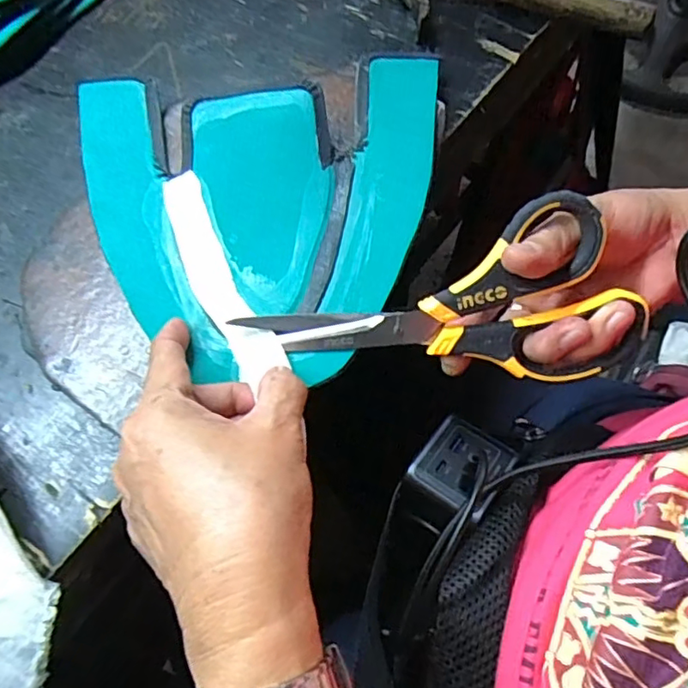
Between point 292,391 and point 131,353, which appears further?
point 131,353

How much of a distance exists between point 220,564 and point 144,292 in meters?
0.17

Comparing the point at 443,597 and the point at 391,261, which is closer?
the point at 443,597

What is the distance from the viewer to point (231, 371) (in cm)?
29.7

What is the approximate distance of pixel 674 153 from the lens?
1.30 meters

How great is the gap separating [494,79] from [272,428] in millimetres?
306

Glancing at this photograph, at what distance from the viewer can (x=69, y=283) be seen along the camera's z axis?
1.067ft

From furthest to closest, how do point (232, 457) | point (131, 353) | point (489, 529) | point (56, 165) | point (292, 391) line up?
point (56, 165) → point (131, 353) → point (489, 529) → point (292, 391) → point (232, 457)

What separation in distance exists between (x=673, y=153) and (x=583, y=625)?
4.467ft

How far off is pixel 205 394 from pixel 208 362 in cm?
2.7

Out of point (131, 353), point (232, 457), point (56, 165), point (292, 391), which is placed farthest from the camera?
point (56, 165)

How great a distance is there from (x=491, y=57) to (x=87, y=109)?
275mm

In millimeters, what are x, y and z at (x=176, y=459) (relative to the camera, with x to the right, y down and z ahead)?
(-61, 42, 213)

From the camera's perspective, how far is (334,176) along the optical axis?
0.34 m

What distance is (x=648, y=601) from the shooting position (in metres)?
0.19

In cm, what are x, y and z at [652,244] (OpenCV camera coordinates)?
(15.8, -5.1, 30.1)

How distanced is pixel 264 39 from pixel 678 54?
49.31 inches

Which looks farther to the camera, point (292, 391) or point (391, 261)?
point (391, 261)

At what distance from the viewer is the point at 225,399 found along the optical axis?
27.6cm

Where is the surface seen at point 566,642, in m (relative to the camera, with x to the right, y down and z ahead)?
(0.085, 0.114, 0.224)

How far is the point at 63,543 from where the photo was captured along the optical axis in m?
0.29

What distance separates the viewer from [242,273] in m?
0.32

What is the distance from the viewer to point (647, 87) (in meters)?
1.30
